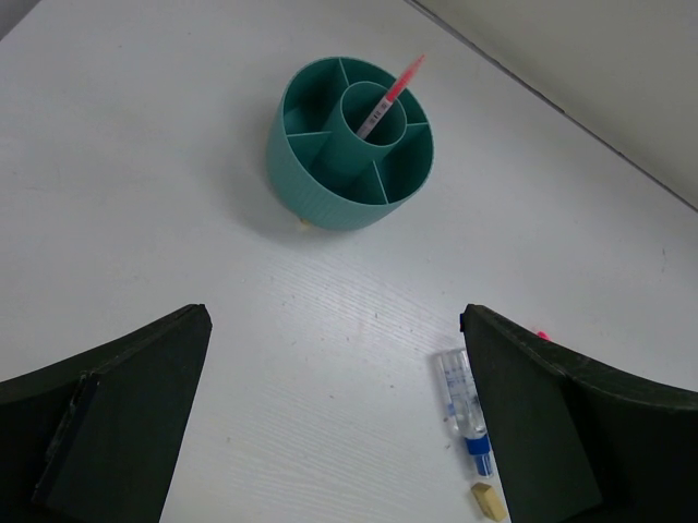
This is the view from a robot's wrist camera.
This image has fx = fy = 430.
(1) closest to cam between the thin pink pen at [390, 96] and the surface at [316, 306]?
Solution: The thin pink pen at [390, 96] is closer.
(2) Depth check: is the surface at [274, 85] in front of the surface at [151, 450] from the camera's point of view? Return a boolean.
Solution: False
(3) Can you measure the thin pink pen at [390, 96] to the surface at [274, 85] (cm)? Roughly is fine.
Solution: Best guess: 16 cm.
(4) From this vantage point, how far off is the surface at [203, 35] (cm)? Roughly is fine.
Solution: Somewhere near 45 cm.
